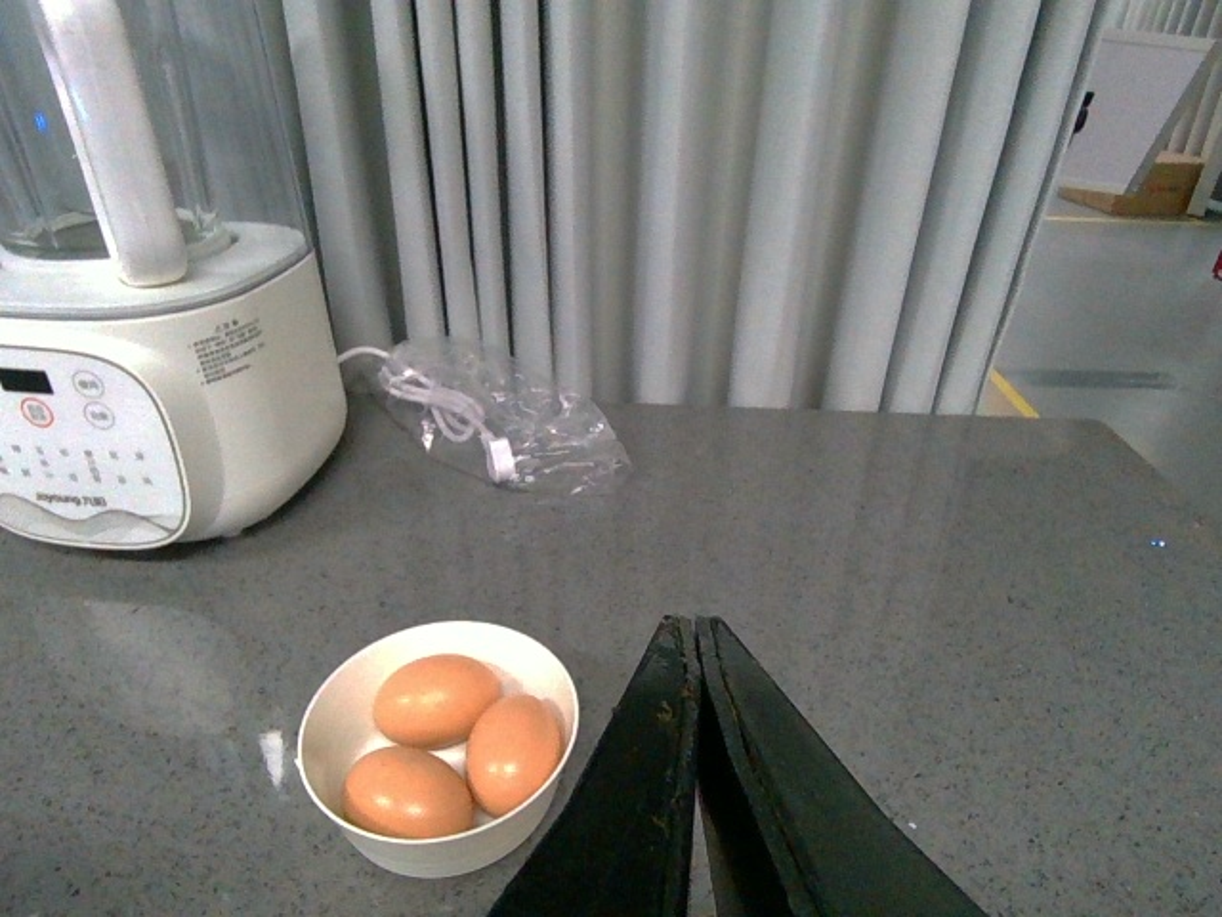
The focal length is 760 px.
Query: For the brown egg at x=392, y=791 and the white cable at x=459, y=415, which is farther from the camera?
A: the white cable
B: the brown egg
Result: A: the white cable
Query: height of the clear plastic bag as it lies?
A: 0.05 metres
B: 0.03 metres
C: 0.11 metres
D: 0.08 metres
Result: A: 0.05 metres
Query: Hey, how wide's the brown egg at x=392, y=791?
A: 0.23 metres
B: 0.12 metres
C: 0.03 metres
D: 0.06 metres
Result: C: 0.03 metres
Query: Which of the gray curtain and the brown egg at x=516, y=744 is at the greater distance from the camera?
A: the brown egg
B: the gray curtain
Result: B: the gray curtain
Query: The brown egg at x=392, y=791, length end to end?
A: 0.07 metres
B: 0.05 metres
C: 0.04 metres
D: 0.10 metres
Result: B: 0.05 metres
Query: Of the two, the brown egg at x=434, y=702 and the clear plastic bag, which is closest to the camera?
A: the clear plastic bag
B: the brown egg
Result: B: the brown egg
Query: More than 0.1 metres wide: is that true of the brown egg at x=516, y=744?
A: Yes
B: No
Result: B: No
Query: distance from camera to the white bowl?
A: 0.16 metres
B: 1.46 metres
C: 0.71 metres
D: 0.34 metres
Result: D: 0.34 metres
